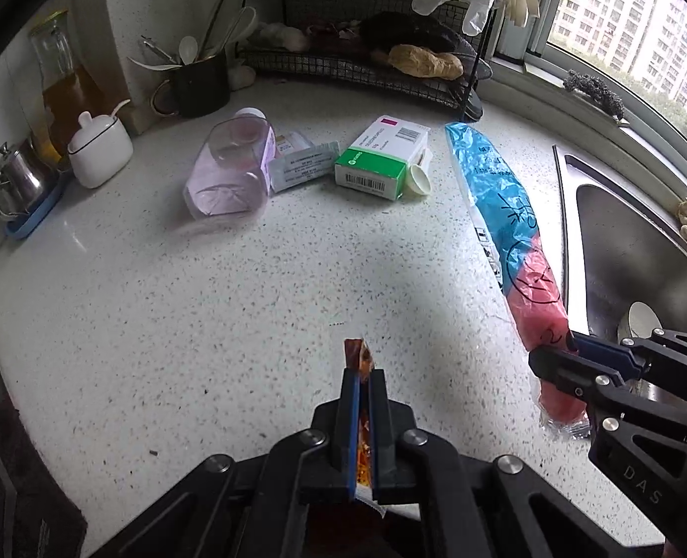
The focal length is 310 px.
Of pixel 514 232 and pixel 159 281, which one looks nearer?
pixel 514 232

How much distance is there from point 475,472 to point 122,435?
0.22m

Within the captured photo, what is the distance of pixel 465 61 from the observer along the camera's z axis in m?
0.32

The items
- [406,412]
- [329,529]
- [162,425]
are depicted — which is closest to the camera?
[406,412]

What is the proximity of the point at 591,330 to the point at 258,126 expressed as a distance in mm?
604

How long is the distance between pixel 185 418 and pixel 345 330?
0.12 m

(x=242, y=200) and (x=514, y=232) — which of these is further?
(x=242, y=200)

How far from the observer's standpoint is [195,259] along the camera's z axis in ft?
0.74

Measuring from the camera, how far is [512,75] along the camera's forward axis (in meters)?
0.37

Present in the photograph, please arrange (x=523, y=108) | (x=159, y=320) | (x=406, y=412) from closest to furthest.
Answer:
(x=406, y=412) < (x=159, y=320) < (x=523, y=108)

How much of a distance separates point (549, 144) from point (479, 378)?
415 mm

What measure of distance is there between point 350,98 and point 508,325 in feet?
1.20

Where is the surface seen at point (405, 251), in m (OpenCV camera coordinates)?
(0.048, -0.021, 0.232)

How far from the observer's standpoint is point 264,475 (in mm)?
59

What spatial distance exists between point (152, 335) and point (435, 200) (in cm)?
26.2

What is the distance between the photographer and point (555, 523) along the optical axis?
0.04 m

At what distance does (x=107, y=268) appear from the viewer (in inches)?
8.74

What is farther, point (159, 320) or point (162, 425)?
point (159, 320)

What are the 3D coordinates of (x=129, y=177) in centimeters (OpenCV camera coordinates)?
(-26.8, -12.9, 29.6)

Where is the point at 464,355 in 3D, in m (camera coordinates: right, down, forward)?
(0.080, 0.051, 0.187)

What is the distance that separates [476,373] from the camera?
0.18 meters

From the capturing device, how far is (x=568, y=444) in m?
0.15

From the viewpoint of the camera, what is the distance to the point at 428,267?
225 millimetres
